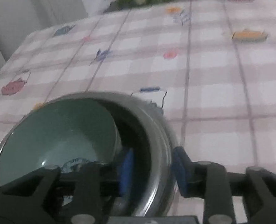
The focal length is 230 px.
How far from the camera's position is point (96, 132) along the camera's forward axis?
19.5cm

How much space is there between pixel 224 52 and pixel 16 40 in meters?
1.491

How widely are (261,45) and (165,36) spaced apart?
169 mm

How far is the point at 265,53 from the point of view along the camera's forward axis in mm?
294

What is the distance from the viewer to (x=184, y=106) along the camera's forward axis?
0.885ft

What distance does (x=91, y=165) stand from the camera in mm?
97

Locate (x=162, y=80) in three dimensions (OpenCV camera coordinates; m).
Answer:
(0.033, -0.042, 0.313)

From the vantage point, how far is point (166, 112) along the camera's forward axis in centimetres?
27.3

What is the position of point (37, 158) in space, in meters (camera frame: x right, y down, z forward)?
(-0.093, 0.044, 0.199)

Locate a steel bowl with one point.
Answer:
[164, 132]

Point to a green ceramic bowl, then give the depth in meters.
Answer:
[61, 138], 0.208 meters

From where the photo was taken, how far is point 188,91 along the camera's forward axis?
28.5cm

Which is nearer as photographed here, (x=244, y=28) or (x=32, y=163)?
(x=32, y=163)

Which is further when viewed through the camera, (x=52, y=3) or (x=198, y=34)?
(x=52, y=3)

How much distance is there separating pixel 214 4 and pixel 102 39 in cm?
25.3

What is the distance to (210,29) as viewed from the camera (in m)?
0.379

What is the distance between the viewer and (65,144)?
0.678 feet

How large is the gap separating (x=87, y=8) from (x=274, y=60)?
5.683ft

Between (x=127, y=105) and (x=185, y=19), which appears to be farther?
(x=185, y=19)
